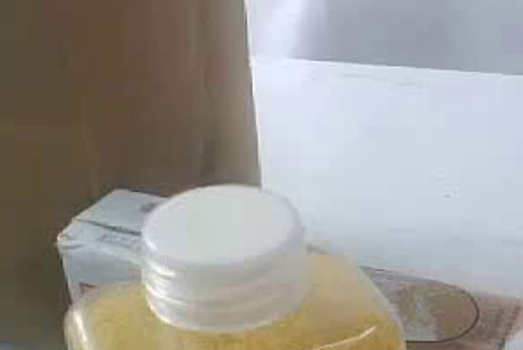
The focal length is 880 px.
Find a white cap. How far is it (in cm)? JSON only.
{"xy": [226, 248], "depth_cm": 20.7}
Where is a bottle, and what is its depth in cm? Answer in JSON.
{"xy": [253, 340], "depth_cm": 21.2}
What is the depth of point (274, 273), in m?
0.206
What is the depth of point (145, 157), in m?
0.362
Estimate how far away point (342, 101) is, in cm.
68.2
